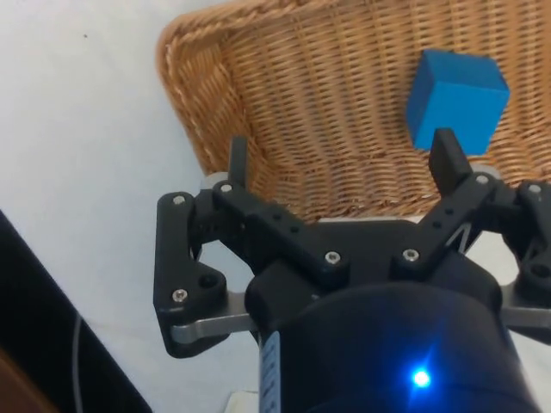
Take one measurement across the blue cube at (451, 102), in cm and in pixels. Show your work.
True size ~ 7.0 cm
Edge pixels: (408, 96), (503, 110)
Apparent size = sqrt((503 - 408)**2 + (110 - 96)**2) = 96 px
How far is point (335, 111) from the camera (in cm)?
40.6
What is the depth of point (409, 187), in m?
0.42
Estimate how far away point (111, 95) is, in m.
0.43
